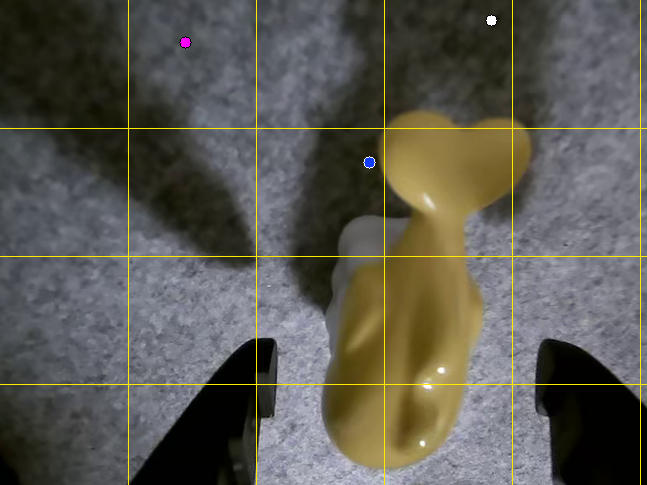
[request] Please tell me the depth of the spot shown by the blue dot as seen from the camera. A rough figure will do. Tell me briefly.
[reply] It's roughly 99 mm from the lens.
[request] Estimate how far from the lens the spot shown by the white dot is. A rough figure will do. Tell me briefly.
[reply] 84 mm, roughly.
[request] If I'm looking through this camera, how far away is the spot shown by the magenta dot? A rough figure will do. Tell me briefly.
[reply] Around 84 mm.
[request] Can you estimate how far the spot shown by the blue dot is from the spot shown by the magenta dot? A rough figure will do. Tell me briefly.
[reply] They're about 65 mm apart.
